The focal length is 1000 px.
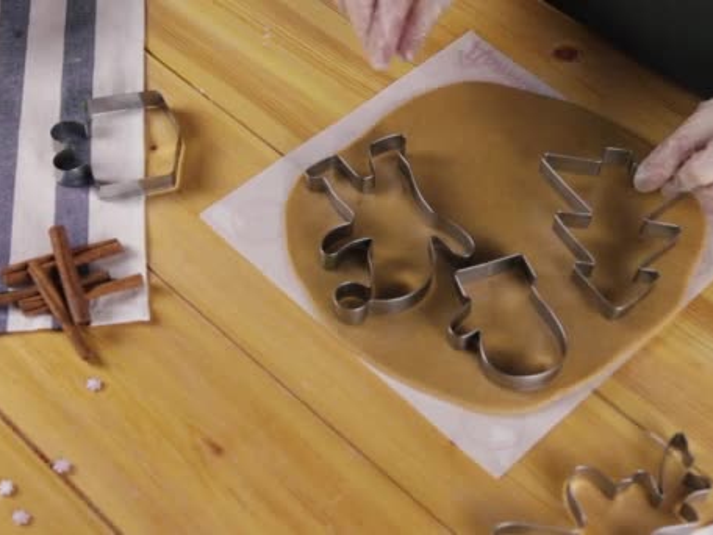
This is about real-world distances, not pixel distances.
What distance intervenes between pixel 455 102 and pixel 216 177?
0.75ft

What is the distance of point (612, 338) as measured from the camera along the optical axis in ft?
2.49

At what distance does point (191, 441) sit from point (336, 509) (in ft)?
0.37

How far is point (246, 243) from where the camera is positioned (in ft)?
2.63

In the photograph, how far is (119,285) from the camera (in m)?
0.76

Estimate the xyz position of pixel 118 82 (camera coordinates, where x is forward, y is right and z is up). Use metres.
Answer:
(0.90, -0.22, 0.17)

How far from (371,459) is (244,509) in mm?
94

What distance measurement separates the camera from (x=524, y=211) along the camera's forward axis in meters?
0.83

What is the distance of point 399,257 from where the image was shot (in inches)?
31.2

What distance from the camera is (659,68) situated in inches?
36.4

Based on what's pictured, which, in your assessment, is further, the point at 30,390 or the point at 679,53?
the point at 679,53

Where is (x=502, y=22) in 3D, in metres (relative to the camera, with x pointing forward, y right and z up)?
(0.97, 0.14, 0.24)

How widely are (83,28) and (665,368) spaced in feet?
2.01

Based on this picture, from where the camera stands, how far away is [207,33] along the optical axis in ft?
3.09

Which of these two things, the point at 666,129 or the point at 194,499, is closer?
the point at 194,499

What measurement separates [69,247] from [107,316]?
7cm

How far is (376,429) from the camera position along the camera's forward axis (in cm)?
71

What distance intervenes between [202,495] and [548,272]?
1.05 feet

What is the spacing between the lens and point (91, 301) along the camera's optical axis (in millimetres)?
760

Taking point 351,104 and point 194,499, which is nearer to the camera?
point 194,499

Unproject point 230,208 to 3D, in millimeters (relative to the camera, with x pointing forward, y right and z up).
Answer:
(822, -104, 48)
